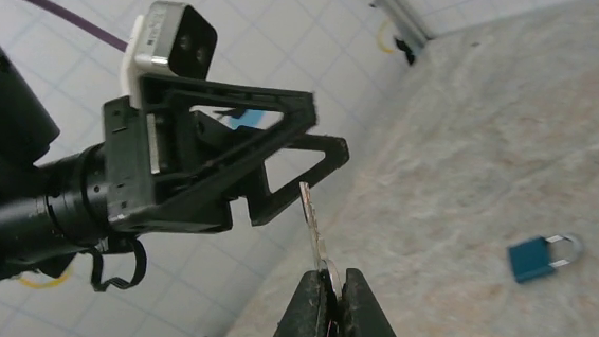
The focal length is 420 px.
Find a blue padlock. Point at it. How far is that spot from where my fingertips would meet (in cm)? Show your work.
Where the fingertips would meet: at (333, 293), depth ~ 9.5 cm
Blue padlock: at (530, 262), depth ~ 37.6 cm
Ahead = object depth - fingertip depth = 37.6 - 9.5 = 28.1 cm
Right of the fingertips ~ 18.6 cm
Down from the fingertips ~ 7.6 cm
Total distance = sqrt(ahead**2 + right**2 + down**2) = sqrt(28.1**2 + 18.6**2 + 7.6**2) = 34.5 cm
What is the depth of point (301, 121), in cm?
18.4
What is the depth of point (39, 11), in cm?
59.8
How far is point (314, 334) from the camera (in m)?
0.066
